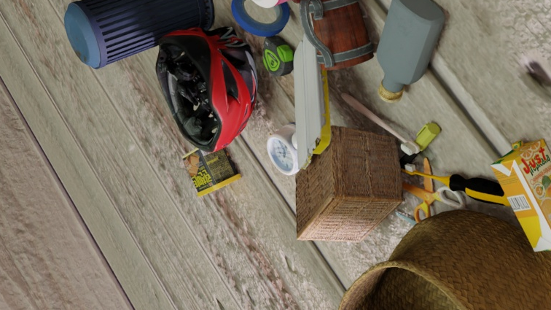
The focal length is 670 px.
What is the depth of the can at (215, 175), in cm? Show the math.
Opposite edges: (189, 176), (231, 158)
True span across the line of sight ≈ 10.3 cm
Span in pixels = √((231 − 189)² + (176 − 158)²) = 46 px
Distance from the camera = focal length × true span / span in pixels = 670 × 10.3 / 46 = 150.0 cm
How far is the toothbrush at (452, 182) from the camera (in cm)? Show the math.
Opposite edges: (404, 170), (504, 195)
True span across the line of sight ≈ 14.1 cm
Span in pixels = √((504 − 404)² + (195 − 170)²) = 103 px
Distance from the camera = focal length × true span / span in pixels = 670 × 14.1 / 103 = 91.7 cm
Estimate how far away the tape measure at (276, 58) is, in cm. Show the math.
Opposite edges: (278, 35), (278, 76)
True span across the line of sight ≈ 7.0 cm
Span in pixels = 76 − 35 = 41 px
Distance from the camera = focal length × true span / span in pixels = 670 × 7.0 / 41 = 114.4 cm
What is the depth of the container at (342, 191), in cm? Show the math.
Opposite edges: (348, 127), (348, 242)
True span across the line of sight ≈ 17.6 cm
Span in pixels = 242 − 127 = 115 px
Distance from the camera = focal length × true span / span in pixels = 670 × 17.6 / 115 = 102.5 cm
